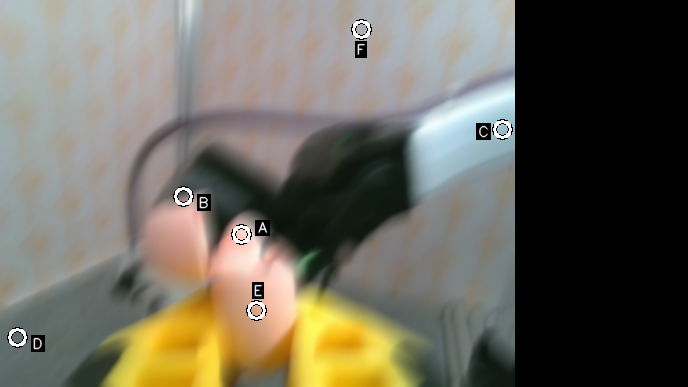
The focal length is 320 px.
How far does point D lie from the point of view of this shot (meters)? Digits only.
0.505
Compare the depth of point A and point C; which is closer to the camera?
point A
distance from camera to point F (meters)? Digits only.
0.663
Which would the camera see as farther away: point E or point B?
point B
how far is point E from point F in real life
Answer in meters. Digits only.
0.738
